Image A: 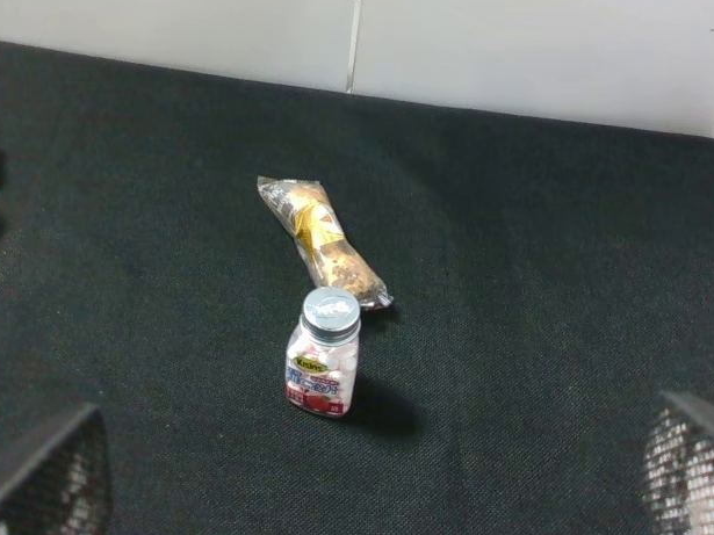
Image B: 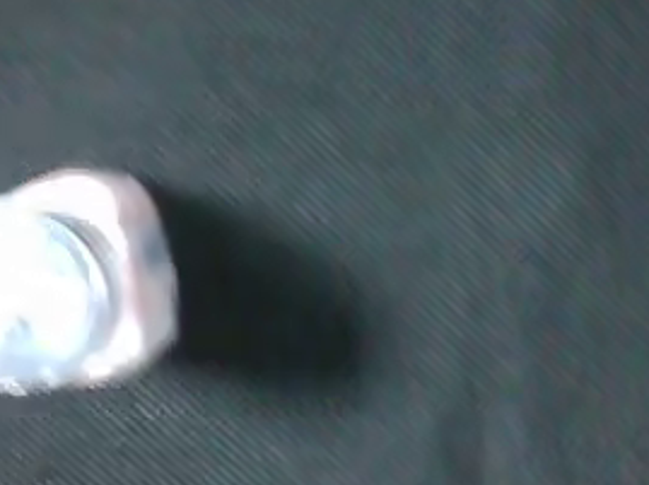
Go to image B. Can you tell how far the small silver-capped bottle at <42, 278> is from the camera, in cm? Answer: 24.9
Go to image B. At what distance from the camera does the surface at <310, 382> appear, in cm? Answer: 33.4
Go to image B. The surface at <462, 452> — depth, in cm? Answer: 33.4
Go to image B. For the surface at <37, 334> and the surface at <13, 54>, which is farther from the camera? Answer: surface at <13, 54>
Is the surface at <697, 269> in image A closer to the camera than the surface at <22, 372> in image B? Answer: No
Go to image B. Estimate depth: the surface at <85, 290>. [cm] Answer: 25.0
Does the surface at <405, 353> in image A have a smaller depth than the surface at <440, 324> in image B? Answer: No
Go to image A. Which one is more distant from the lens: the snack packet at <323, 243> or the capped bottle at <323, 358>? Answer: snack packet
